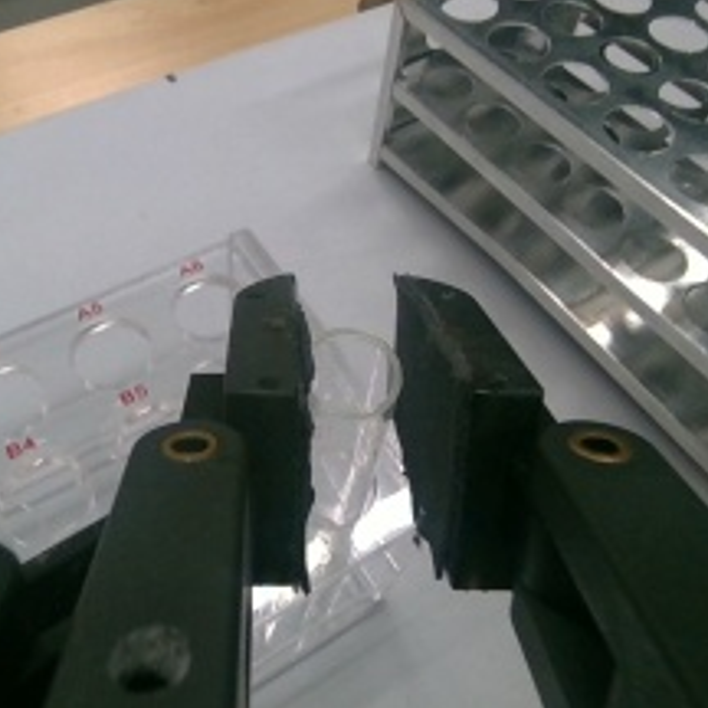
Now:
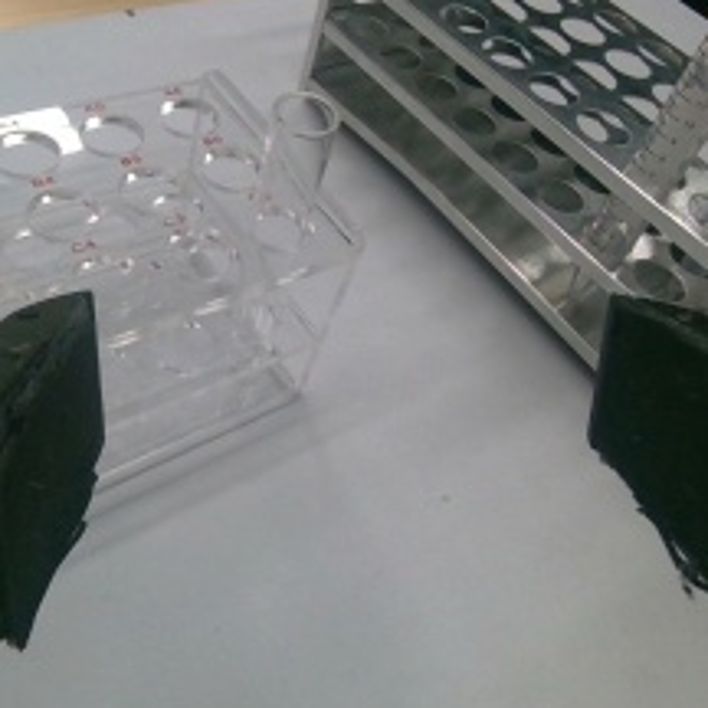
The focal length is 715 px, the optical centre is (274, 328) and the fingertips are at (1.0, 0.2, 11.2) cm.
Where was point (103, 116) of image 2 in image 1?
[101, 319]
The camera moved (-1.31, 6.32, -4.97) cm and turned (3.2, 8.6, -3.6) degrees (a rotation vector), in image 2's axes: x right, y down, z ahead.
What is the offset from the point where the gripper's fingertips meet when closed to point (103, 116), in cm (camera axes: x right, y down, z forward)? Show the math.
In image 1: (101, 319)
Lens distortion: small
With the camera's turn undone = (101, 319) rotated by (-3.2, -8.6, 3.6) degrees = (-18, 345)
Disparity in y = 345 - 116 = 229 px
Pixels from centre = 345 - 328 = 17 px
Depth = (focal length * move down - pixels from centre * move ahead) / disparity = (715 * 6.32 - 17 * (-4.97)) / 229 = (4518.8 - (-84.49)) / 229 = 4603.29 / 229 = 20.1 cm
Right of the camera = (x - centre x) * depth / focal length = (103 - 274) * 20.1 / 715 = -4.8 cm
Down from the camera = (y - centre y) * depth / focal length = (116 - 328) * 20.1 / 715 = -6.0 cm
Offset = (right, down, depth) - fingertips = (-4.8, -6.0, 20.1) - (1.0, 0.2, 11.2) = (-5.8, -6.2, 8.9) cm
Between the fingers? no
